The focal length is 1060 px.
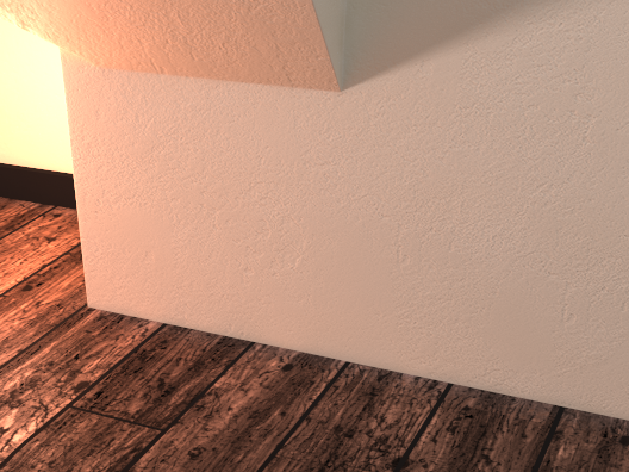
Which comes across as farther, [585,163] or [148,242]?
[148,242]

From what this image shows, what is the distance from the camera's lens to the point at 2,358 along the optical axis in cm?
213

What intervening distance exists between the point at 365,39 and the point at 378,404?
665 mm

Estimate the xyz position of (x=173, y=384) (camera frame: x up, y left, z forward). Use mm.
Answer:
(-291, 277, 2053)

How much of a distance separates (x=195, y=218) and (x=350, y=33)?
20.0 inches

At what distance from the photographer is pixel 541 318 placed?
1950 mm

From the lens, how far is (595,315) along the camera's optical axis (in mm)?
1909

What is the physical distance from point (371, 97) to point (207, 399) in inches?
25.1

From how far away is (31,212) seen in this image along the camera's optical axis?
289 cm

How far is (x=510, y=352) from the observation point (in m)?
2.00

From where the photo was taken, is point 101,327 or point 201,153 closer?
point 201,153

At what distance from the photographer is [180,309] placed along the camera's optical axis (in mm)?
2259

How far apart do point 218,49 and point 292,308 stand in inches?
21.5

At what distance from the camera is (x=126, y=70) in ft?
6.75

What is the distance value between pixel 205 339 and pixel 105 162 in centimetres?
42

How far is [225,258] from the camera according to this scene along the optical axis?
2156mm

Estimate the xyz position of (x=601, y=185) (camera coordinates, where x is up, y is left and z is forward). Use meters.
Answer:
(0.08, -0.47, 1.81)

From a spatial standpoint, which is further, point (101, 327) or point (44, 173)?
point (44, 173)

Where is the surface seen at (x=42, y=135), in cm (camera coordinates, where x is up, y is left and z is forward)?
(28, 75, 289)

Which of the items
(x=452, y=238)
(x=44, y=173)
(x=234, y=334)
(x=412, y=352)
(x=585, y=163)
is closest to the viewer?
(x=585, y=163)

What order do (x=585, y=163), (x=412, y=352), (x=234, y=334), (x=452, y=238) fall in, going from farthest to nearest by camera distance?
(x=234, y=334) → (x=412, y=352) → (x=452, y=238) → (x=585, y=163)

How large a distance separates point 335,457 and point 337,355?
1.15 ft

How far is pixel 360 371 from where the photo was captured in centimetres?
212
